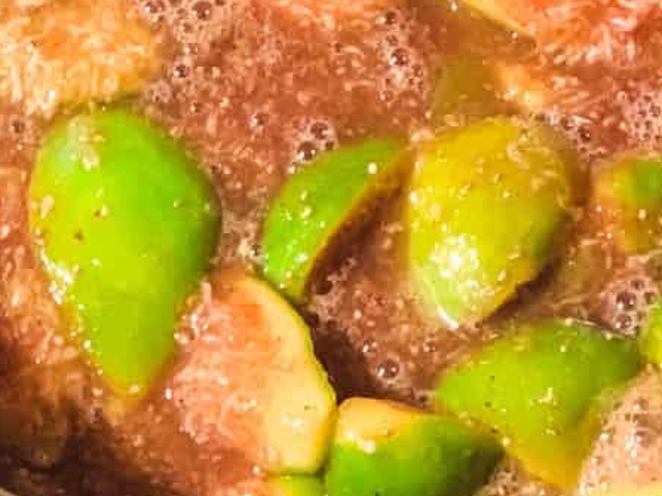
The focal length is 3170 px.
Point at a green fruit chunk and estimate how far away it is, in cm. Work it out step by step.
Pixel: (122, 236)
Opposite edges: (104, 109), (140, 391)
Span in pixels = √((140 − 104)² + (391 − 109)²) = 284 px
Actual span ≈ 3.8 cm
Depth = focal length × actual span / span in pixels = 3170 × 3.8 / 284 = 42.4 cm
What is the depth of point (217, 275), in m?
0.427
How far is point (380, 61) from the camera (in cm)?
44.5
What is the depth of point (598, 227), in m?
0.431
